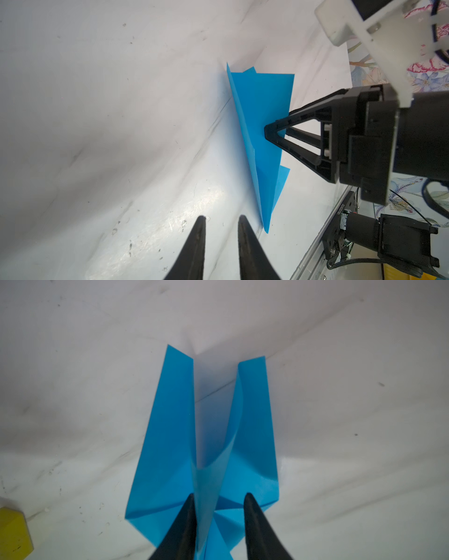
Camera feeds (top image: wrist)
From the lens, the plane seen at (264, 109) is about 18.1 cm away.
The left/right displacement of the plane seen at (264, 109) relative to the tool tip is 5.1 cm to the right.
